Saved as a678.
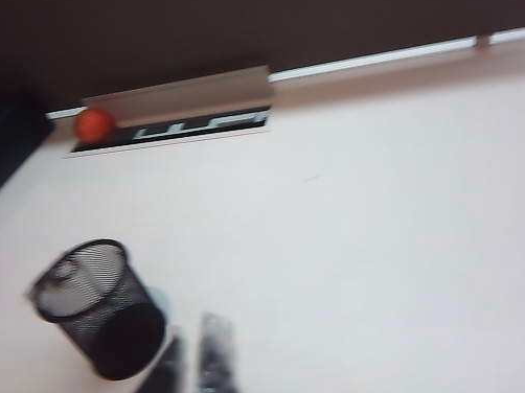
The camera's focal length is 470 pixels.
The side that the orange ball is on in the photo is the left.
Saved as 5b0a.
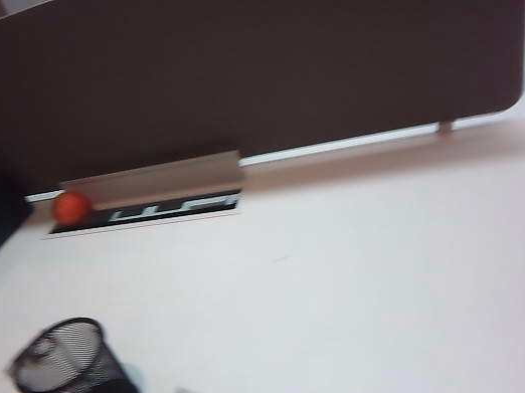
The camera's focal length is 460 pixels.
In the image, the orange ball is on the left.
